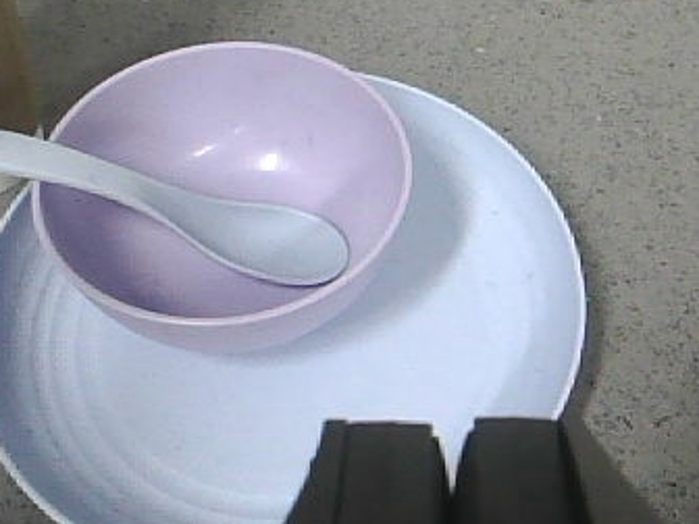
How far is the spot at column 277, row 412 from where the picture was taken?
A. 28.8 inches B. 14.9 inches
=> B
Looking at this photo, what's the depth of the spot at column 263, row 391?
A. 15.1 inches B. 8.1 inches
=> A
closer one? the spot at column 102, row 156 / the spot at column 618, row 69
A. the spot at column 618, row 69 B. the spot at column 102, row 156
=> B
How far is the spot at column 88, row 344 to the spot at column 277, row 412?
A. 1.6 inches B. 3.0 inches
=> B
